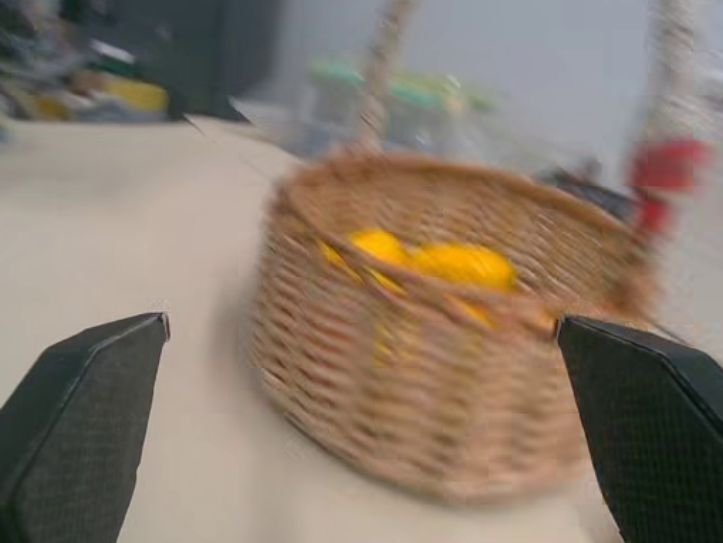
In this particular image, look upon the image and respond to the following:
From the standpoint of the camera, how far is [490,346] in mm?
213

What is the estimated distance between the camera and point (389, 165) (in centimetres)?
36.5

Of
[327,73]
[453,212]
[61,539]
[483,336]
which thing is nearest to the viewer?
[61,539]

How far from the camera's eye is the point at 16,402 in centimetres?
6.1

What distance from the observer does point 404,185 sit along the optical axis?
0.379 m

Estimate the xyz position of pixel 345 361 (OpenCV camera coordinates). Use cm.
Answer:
(-0.7, 3.9, 24.0)

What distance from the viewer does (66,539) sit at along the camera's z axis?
0.192 feet

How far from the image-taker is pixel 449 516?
0.804 ft

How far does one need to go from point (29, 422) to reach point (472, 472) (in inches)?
8.04

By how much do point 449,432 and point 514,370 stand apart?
38 millimetres

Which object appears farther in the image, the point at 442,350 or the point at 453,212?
the point at 453,212

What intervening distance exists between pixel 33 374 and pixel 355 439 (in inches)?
7.71

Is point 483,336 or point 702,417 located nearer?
point 702,417

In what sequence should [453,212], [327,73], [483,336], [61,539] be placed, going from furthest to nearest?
1. [327,73]
2. [453,212]
3. [483,336]
4. [61,539]

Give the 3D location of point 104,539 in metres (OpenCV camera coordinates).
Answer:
(-0.033, 0.034, 0.068)

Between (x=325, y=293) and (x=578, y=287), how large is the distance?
0.199m

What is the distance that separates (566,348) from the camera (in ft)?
0.335

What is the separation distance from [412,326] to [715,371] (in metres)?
0.148

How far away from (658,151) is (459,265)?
160mm

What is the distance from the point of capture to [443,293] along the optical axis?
207 mm

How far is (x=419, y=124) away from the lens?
0.658 meters

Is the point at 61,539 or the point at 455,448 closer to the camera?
the point at 61,539

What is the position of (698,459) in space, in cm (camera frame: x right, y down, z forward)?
(3.9, 2.2, 6.6)
